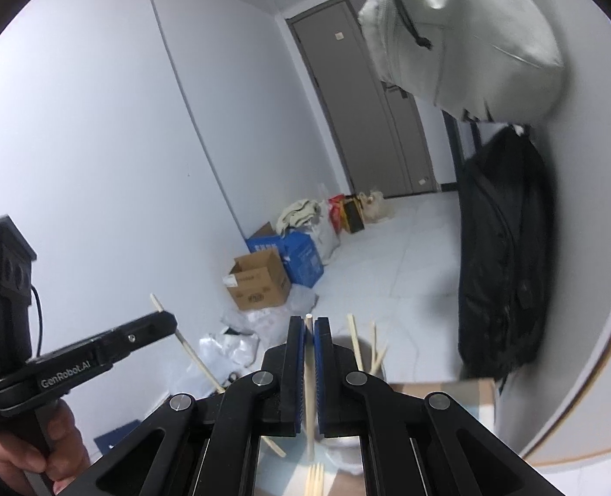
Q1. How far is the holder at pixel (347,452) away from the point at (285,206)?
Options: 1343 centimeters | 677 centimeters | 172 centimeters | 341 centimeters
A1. 172 centimeters

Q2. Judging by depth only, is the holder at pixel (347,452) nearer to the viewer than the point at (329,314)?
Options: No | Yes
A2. Yes

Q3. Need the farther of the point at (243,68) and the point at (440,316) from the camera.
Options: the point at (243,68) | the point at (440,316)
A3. the point at (243,68)

